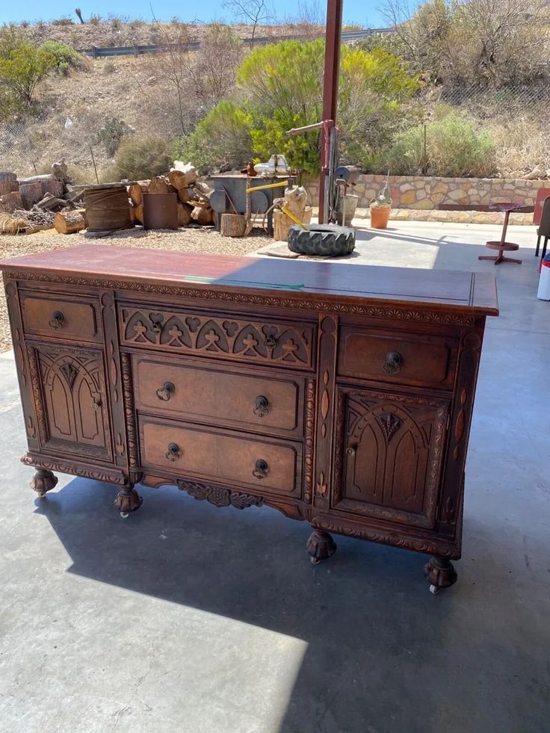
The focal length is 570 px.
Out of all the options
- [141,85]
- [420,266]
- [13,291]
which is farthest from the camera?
[141,85]

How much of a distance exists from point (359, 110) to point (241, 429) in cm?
1363

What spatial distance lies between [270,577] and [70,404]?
102 centimetres

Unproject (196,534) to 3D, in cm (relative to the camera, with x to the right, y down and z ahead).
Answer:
(-31, 66, 224)

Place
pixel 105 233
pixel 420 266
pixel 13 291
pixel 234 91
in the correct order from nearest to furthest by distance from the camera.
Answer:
1. pixel 13 291
2. pixel 420 266
3. pixel 105 233
4. pixel 234 91

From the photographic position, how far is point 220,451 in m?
2.09

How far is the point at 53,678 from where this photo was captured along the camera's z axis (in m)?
1.58

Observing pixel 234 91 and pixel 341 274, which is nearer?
pixel 341 274

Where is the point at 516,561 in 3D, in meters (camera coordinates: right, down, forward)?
(0.88, 0.71, 2.07)

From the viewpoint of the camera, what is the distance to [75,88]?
961 inches

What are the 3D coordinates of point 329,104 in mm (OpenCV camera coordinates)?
(800, -3822, 8320)

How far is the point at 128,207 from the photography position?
9453mm

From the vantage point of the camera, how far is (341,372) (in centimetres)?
183

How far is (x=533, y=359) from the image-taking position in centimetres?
401

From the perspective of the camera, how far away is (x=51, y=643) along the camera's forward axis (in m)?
1.70

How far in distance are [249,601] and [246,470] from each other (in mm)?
442

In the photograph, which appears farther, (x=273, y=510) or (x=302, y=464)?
(x=273, y=510)

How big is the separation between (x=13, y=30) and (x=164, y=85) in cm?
813

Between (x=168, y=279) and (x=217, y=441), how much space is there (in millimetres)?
611

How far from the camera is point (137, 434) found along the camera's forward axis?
7.22 ft

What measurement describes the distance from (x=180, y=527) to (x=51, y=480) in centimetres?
62

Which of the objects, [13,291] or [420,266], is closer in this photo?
[13,291]

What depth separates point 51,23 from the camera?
105ft
